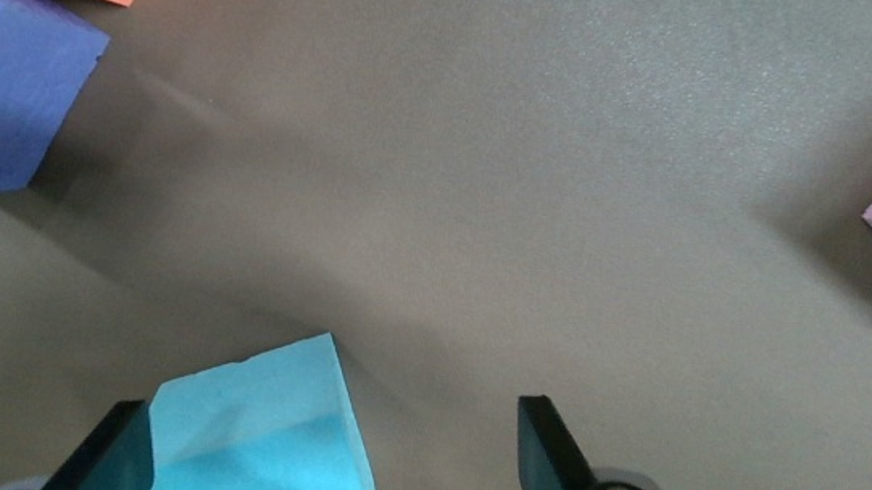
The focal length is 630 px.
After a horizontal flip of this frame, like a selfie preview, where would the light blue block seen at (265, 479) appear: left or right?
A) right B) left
A)
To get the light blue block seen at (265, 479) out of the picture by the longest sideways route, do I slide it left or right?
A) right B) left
A)
